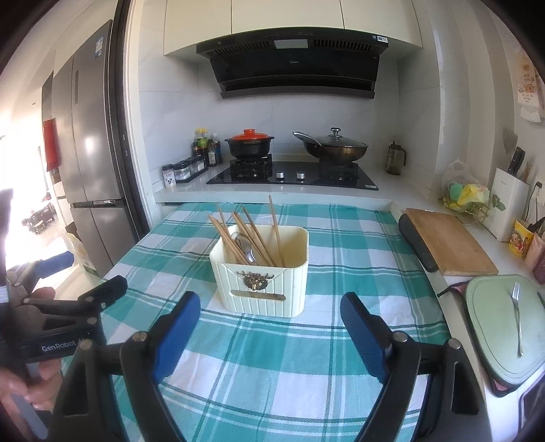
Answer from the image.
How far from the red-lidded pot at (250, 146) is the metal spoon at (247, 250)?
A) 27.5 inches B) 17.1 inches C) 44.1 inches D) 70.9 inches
A

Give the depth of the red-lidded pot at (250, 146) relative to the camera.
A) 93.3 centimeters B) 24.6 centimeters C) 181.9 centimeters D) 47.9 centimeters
A

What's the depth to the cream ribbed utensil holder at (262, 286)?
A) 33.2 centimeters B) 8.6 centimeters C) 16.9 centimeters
A

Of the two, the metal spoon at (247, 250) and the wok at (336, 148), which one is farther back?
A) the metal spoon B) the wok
B

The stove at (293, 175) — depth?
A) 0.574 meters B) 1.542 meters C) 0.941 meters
C

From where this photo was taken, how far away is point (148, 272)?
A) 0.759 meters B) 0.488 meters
B

